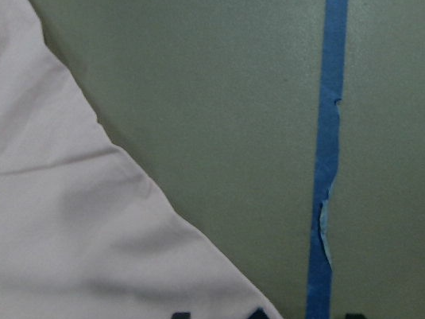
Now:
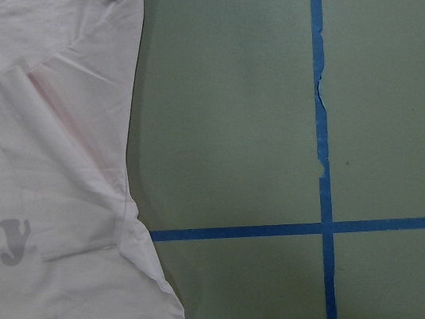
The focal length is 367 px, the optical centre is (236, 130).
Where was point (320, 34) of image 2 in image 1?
[336, 107]
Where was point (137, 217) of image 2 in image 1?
out of view
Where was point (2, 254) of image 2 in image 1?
out of view
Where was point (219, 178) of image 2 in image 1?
out of view
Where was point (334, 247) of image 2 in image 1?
out of view
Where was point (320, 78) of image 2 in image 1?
[326, 196]
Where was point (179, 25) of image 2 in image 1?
[62, 53]
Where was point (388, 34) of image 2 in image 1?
out of view
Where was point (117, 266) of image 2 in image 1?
out of view
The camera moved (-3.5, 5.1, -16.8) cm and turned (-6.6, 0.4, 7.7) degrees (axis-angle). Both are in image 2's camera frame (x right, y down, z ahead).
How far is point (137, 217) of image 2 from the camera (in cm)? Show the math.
Match in image 1: out of view, so can't triangulate
Depth ~ 33.9 cm
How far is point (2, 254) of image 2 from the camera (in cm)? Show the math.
Match in image 1: out of view, so can't triangulate
Depth ~ 33.9 cm
